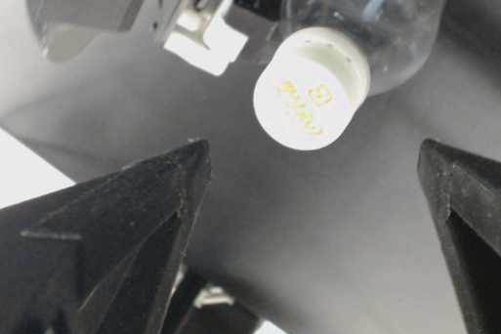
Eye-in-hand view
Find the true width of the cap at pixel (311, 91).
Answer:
1.2 inches.
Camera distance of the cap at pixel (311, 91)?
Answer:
7.6 inches.
